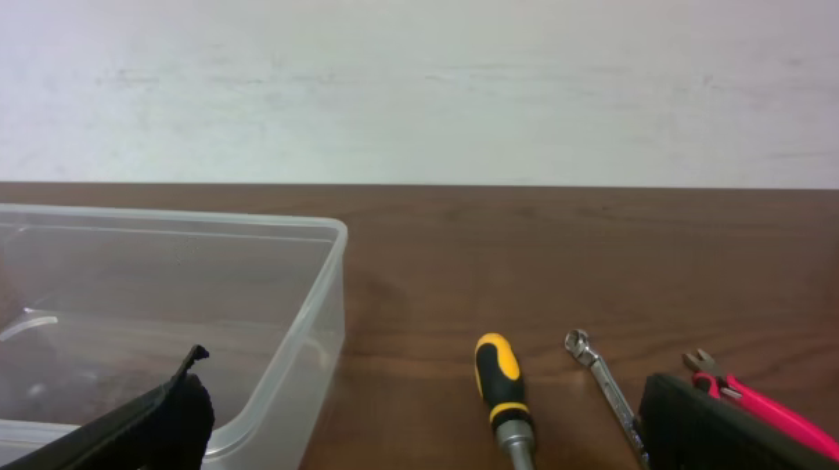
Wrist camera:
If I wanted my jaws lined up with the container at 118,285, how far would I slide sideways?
Left 0.230 meters
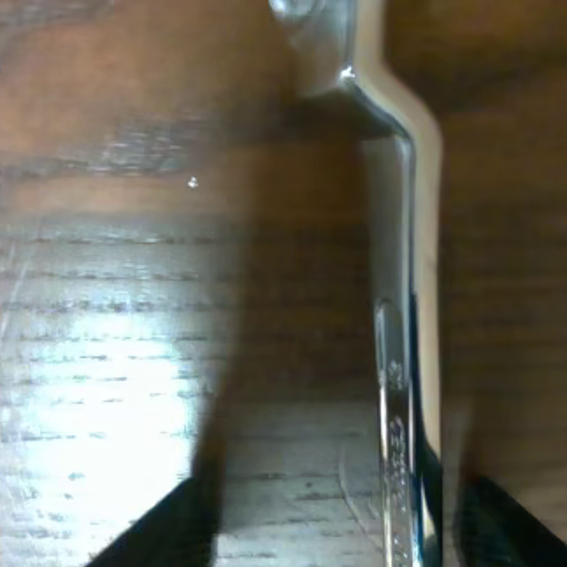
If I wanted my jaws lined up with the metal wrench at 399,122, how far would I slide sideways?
Right 0.009 meters
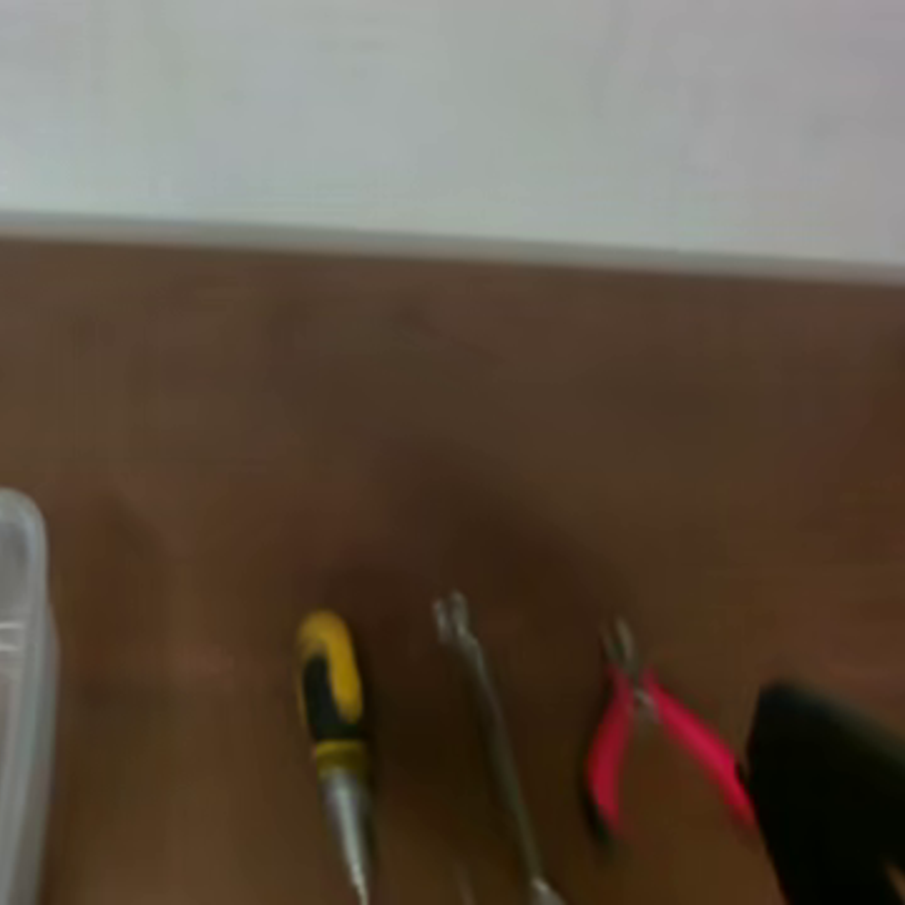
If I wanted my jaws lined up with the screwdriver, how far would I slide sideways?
Left 0.012 meters
